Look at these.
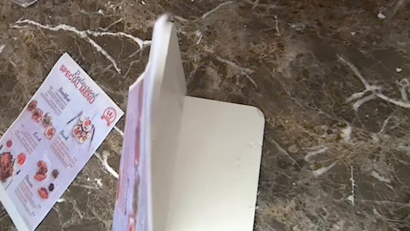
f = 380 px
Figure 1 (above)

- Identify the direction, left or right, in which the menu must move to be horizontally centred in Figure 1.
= right
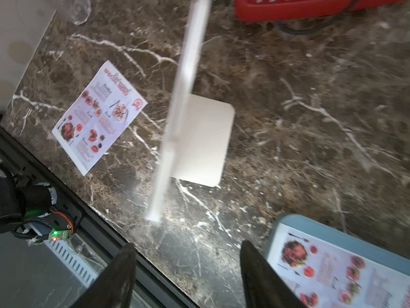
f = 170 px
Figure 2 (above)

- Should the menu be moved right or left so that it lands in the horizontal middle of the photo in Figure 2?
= right
